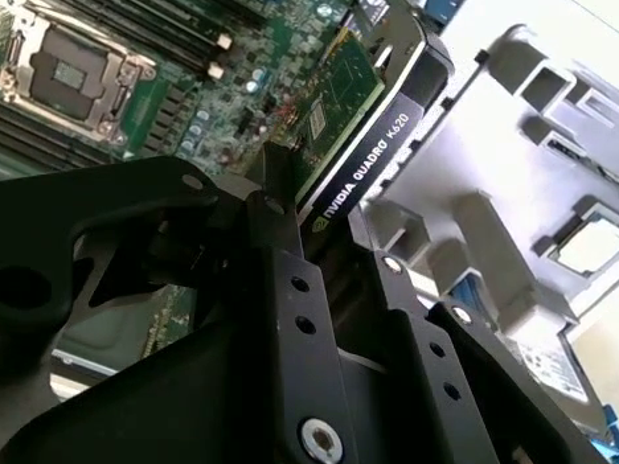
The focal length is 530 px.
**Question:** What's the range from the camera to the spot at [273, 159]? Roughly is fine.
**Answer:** 14 centimetres

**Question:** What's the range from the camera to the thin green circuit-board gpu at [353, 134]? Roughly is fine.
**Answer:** 12 centimetres

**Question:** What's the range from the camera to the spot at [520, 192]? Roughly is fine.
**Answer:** 43 centimetres

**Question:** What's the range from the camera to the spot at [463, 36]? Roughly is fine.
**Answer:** 19 centimetres

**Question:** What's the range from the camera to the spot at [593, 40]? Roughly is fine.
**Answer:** 36 centimetres

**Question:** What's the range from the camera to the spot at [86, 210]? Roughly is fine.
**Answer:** 8 centimetres

